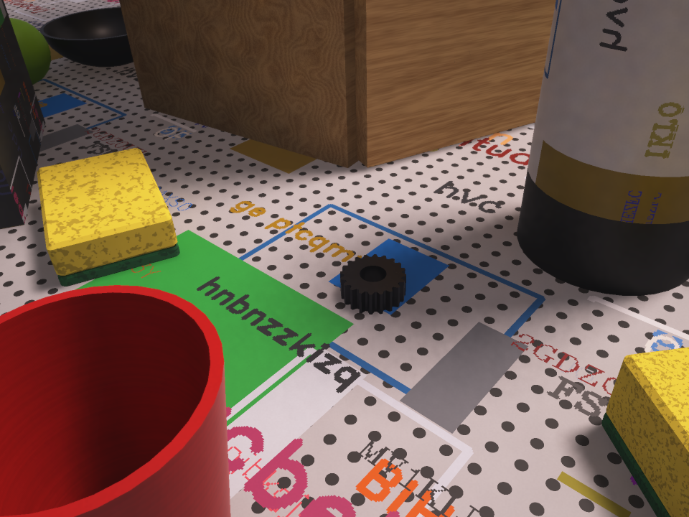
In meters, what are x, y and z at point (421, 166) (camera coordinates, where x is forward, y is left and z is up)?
(0.390, -0.050, 0.060)

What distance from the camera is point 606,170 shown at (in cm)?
25.0

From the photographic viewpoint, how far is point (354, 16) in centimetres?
34.3

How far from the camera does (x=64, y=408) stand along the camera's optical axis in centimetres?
16.4

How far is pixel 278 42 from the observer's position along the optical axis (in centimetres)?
37.1

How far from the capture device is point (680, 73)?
21.9cm

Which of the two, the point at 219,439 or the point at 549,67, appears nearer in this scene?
the point at 219,439

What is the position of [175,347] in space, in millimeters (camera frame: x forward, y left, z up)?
(157, 44, -23)

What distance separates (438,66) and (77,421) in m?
0.29

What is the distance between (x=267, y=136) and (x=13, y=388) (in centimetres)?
29.4

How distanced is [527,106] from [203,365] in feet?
1.14

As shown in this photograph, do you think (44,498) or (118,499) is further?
(44,498)

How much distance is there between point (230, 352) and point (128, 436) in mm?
82

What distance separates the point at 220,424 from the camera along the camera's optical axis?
0.13 metres

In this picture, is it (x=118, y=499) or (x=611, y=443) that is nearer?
(x=118, y=499)

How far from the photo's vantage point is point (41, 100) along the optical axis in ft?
1.66

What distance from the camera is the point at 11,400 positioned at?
151mm
